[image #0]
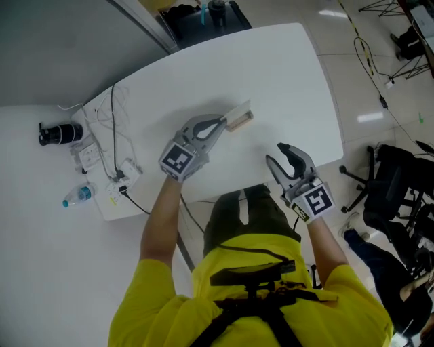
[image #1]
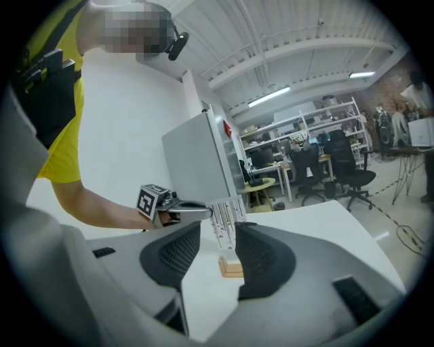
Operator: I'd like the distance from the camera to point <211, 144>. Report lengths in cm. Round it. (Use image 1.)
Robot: 70 centimetres
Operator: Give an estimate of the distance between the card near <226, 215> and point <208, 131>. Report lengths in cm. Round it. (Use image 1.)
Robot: 61 centimetres
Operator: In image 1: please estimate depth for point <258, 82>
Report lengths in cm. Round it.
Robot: 201 centimetres
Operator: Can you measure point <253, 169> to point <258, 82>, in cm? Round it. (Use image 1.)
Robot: 234 centimetres
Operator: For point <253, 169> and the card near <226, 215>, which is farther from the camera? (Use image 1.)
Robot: point <253, 169>
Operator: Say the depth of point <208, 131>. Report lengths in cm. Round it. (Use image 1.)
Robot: 70 centimetres
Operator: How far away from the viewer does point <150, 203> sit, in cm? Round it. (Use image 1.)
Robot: 21 centimetres
